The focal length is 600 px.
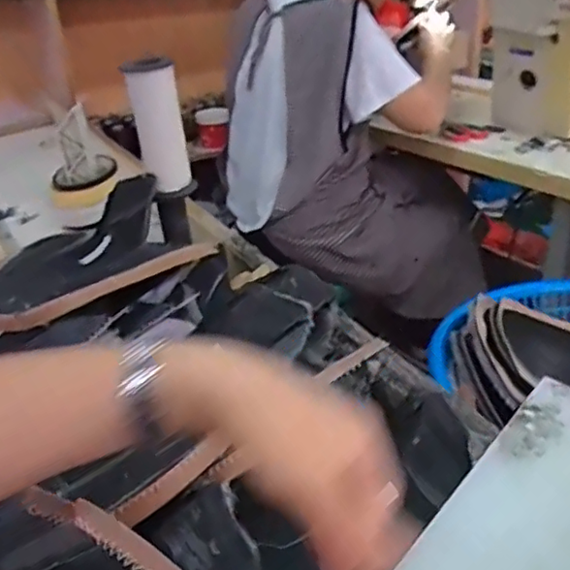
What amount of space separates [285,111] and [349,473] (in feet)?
3.225

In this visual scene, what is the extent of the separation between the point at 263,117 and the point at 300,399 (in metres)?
0.999

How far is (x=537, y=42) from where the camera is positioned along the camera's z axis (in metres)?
1.126

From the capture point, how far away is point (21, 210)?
109.8 cm

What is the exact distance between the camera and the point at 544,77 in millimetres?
1154

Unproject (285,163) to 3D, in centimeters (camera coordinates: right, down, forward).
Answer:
(0.1, -24.5, 119.8)

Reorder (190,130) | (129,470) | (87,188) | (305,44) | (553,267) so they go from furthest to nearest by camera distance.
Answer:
1. (190,130)
2. (553,267)
3. (305,44)
4. (87,188)
5. (129,470)

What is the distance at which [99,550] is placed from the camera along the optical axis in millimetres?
349

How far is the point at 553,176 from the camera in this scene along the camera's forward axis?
1030mm

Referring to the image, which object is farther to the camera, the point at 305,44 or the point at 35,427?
the point at 305,44

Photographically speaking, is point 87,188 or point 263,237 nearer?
point 87,188

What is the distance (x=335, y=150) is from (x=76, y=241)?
621 millimetres

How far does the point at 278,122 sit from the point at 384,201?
304 mm

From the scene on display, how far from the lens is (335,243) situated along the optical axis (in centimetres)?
128.2

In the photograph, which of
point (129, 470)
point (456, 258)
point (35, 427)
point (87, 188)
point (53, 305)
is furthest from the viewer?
point (456, 258)

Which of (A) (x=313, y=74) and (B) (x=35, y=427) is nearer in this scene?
(B) (x=35, y=427)

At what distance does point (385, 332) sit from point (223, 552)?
1.534m

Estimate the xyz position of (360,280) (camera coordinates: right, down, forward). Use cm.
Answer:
(16.7, -1.1, 133.4)

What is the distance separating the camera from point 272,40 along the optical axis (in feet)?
3.800

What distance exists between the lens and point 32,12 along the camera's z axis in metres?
1.894

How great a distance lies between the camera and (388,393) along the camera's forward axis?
1.662 ft

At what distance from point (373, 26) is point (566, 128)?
1.441 ft

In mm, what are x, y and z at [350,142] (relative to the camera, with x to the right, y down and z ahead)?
(135, -293, 1225)
